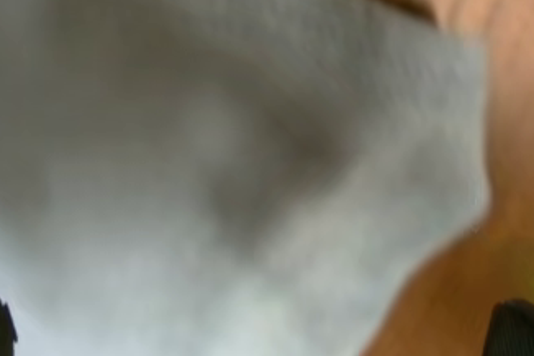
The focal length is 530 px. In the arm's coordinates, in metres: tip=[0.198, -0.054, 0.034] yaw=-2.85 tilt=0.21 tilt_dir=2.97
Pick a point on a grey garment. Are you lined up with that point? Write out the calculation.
Grey garment: at (81, 115)
Going straight down, the gripper lands at: (217, 187)
Error right in the image: about -0.030 m
Error up in the image: about 0.023 m
Image right, in the arm's axes = (cos(yaw), sin(yaw)) = (cos(-2.85), sin(-2.85)) = (-0.958, -0.287)
Image up, in the arm's axes = (-sin(yaw), cos(yaw)) = (0.287, -0.958)
Move = error right * image right + error up * image up = -0.030 * (-0.958, -0.287) + 0.023 * (0.287, -0.958) = (0.035, -0.013) m
Target = tip + move = (0.198, -0.054) + (0.035, -0.013) = (0.233, -0.067) m
Distance to move = sqrt(0.035^2 + (-0.013)^2) = 0.037 m
Lined up (within 0.02 m)? 0.037 >= 0.02, so no
